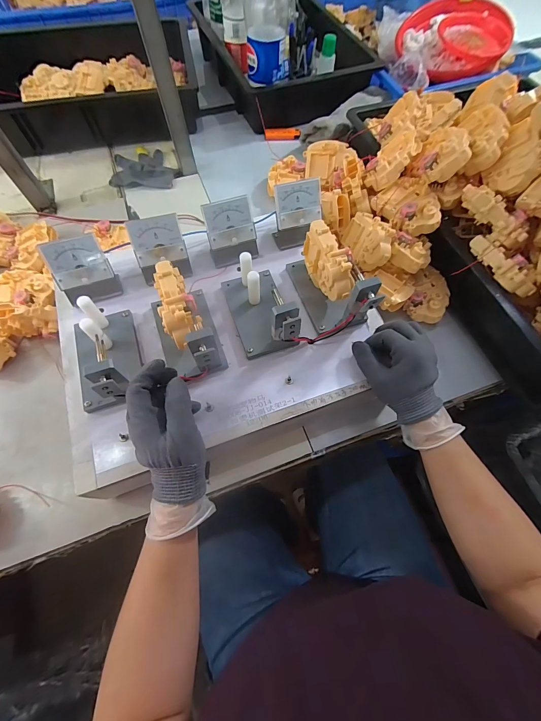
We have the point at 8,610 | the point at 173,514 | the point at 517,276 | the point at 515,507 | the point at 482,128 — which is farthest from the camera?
the point at 8,610

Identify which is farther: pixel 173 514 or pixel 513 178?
pixel 513 178

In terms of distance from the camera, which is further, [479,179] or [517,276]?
[479,179]

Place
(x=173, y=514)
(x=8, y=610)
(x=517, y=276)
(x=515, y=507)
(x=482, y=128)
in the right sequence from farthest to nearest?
(x=8, y=610) → (x=482, y=128) → (x=517, y=276) → (x=515, y=507) → (x=173, y=514)

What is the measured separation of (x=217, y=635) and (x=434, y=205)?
67.7 cm

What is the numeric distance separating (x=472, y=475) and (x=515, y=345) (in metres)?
0.217

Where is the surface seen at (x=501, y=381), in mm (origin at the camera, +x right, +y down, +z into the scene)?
(332, 30, 453)

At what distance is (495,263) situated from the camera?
41.7cm

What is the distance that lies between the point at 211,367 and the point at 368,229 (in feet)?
0.949

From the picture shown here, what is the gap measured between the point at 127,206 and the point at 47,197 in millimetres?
157

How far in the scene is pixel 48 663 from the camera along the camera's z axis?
70.9 cm

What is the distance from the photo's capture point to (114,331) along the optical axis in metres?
0.393

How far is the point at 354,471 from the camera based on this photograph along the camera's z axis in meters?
0.524

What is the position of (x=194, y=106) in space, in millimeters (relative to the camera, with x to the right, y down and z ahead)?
(-175, -587, 728)

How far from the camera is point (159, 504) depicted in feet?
0.957

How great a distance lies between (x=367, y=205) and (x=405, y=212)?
0.065 meters

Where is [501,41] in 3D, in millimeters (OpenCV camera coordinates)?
(510, -706, 697)

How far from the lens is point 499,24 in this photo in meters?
0.715

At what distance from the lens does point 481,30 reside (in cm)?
72.1

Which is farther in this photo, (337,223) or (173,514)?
(337,223)

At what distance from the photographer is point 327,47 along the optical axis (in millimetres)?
642

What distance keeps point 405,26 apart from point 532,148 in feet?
2.094

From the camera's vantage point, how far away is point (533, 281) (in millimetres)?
406
